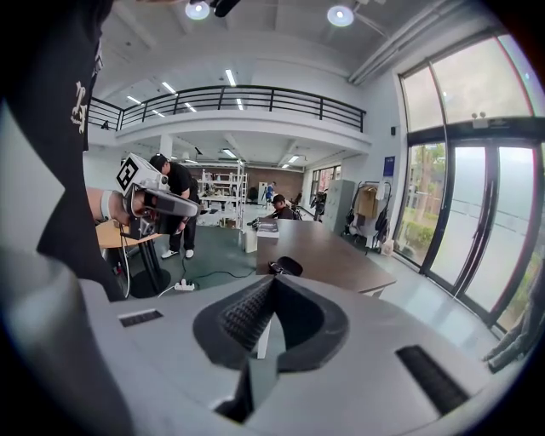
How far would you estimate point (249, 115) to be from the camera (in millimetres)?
2497

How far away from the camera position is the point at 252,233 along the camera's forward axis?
7.437 ft

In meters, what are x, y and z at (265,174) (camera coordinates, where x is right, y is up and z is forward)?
(-0.369, 1.874, 5.544)

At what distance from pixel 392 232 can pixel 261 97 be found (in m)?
4.407

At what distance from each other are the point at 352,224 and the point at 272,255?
9.642 feet

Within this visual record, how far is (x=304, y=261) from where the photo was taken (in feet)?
2.441

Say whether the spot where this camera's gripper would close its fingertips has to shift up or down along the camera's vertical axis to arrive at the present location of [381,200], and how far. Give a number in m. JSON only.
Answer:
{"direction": "up", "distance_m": 0.403}

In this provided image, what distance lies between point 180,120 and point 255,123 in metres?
2.056

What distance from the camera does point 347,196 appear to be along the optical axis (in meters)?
3.455

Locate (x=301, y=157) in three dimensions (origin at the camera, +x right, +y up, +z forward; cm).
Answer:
(110.8, 229.6, 475.0)

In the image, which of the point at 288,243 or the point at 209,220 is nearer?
the point at 288,243

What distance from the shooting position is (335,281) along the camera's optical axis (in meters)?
0.577

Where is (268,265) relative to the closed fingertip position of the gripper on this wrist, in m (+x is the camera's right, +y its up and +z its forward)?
(-0.020, -0.215, 0.576)

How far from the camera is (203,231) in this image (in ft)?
9.791

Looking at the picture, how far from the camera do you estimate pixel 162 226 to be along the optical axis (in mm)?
223

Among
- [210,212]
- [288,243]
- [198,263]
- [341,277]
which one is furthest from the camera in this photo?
[210,212]

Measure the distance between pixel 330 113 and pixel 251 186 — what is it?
4.084 meters

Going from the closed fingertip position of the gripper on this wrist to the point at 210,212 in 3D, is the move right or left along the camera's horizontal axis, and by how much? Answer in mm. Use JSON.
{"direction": "left", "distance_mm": 1858}

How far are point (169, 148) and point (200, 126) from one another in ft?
4.296

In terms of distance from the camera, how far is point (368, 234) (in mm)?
2686

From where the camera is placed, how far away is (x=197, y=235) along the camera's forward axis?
2.749 meters

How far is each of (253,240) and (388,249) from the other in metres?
2.862

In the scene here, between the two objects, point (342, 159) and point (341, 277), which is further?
point (342, 159)

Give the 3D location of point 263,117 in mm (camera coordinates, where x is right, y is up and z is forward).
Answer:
(-228, 2237, 2510)

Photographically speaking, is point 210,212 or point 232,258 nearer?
point 232,258

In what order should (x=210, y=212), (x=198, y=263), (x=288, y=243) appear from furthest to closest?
(x=210, y=212)
(x=198, y=263)
(x=288, y=243)

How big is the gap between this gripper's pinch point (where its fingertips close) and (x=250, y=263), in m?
2.088
